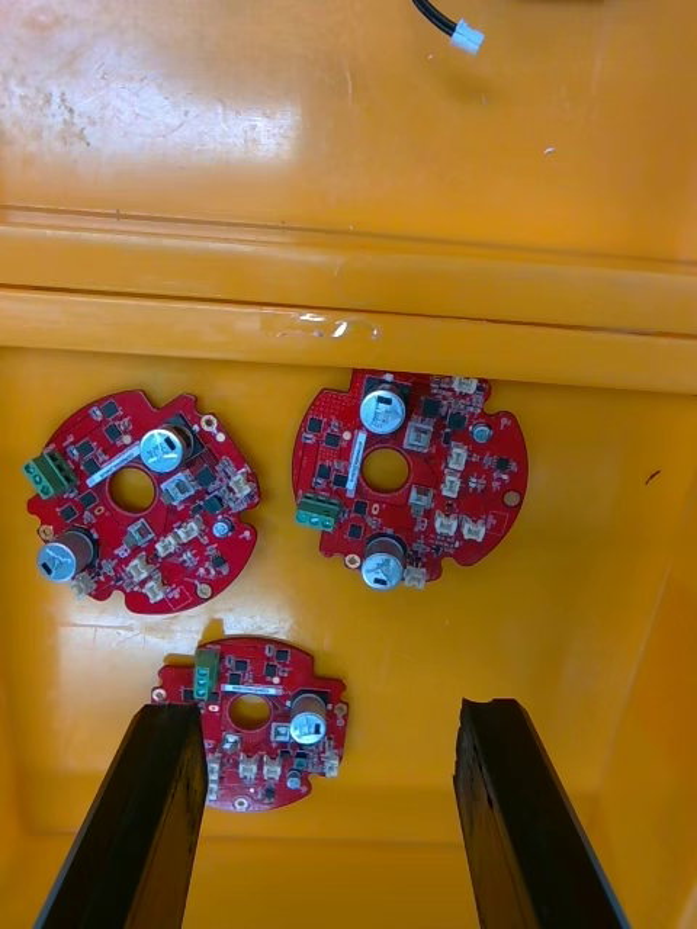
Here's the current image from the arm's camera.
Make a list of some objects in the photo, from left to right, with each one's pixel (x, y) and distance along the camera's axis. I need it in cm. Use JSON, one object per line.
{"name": "red circuit board", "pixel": [177, 555], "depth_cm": 23.0}
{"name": "orange plastic bin", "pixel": [241, 206], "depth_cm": 19.9}
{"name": "red circuit board", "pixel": [259, 768], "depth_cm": 26.7}
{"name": "black cable white connector", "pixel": [463, 37], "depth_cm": 15.6}
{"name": "red circuit board", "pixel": [465, 489], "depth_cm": 21.9}

